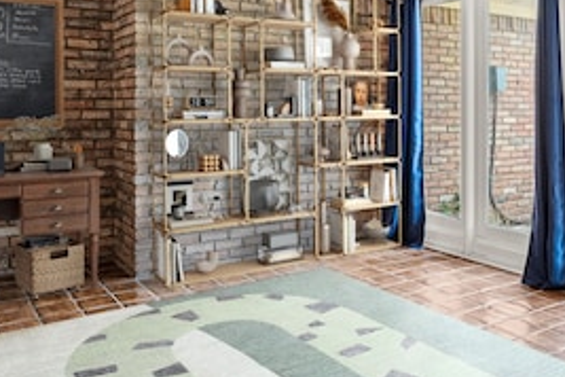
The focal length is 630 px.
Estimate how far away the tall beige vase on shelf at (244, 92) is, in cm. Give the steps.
Opposite edges: (241, 67), (243, 118)
Real span ≈ 39.5 cm
Span in pixels = sqrt((243 - 241)^2 + (118 - 67)^2) = 51 px
Depth = focal length * real span / span in pixels = 630 * 39.5 / 51 = 487.9 cm
